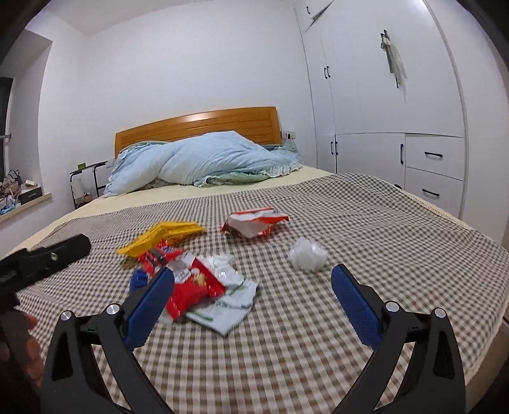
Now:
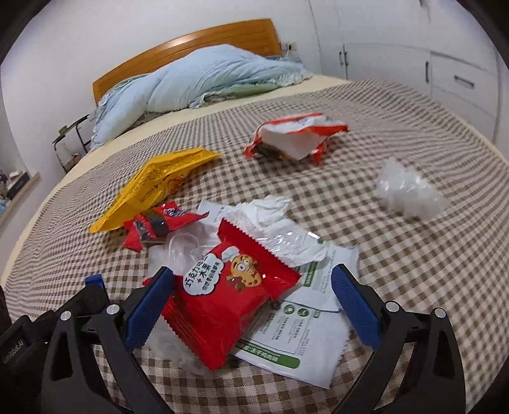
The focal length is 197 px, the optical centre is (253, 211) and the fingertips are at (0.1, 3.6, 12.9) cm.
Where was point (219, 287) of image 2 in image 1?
[186, 282]
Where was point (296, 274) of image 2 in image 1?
[225, 288]
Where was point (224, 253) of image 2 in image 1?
[192, 270]
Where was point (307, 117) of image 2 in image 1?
[261, 210]
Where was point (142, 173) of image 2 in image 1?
[156, 229]
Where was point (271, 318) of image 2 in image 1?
[208, 305]
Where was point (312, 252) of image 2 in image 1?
[236, 280]
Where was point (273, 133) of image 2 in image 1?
[235, 220]
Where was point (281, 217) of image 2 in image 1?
[225, 264]
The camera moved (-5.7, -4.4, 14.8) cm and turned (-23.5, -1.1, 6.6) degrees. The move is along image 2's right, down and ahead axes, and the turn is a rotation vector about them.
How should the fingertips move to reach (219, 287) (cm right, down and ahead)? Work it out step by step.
Match in image 1: (186, 282)
Lens distortion: too large to triangulate
Estimated depth ≈ 10.4 cm
Right of the camera ≈ -1.9 cm
Down from the camera ≈ 4.3 cm
From the fingertips = (right, down, depth) - fingertips = (-1.9, 4.3, 10.4) - (0.1, 3.6, 12.9) = (-2.0, 0.7, -2.5) cm
Would closing now pinch that exact spot? maybe
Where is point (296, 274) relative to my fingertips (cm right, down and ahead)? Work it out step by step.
Match in image 1: (225, 288)
Lens distortion: too large to triangulate
Estimated depth ≈ 12.3 cm
Right of the camera ≈ 2.9 cm
Down from the camera ≈ 4.2 cm
From the fingertips = (right, down, depth) - fingertips = (2.9, 4.2, 12.3) - (0.1, 3.6, 12.9) = (2.8, 0.6, -0.6) cm
Would closing now pinch that exact spot? maybe
